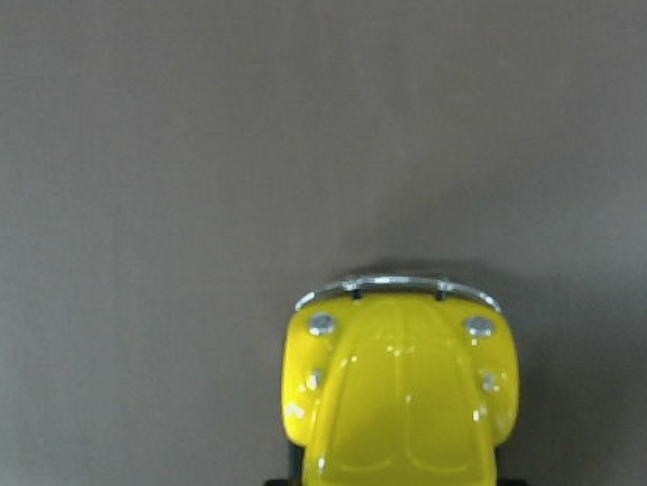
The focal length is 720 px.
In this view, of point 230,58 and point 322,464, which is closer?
point 322,464

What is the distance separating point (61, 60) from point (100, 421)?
81 millimetres

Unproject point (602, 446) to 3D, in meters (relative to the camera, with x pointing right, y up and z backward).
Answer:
(0.065, -0.047, -0.165)

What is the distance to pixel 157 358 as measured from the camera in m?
0.165

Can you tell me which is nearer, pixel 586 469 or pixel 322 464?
pixel 322 464

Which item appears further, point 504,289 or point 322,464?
point 504,289

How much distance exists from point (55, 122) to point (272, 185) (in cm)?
4.9

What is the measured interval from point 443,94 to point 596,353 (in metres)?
0.068

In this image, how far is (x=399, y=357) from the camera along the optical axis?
0.481ft

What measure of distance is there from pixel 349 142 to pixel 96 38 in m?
0.059

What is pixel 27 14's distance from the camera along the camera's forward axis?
0.518 feet

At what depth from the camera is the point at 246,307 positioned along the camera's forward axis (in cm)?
16.3

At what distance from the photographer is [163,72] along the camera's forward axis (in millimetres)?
158

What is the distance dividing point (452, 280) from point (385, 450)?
1.71 inches

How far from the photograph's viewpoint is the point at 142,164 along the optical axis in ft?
0.526

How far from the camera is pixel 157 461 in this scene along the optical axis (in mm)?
167

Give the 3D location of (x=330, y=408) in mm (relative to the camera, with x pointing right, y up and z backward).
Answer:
(1, -33, -143)

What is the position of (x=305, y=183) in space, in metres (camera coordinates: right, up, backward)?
(-0.004, 0.013, -0.160)

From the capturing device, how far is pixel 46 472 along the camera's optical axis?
0.168 metres

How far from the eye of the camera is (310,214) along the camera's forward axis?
0.161 metres

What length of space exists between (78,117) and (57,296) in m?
0.040
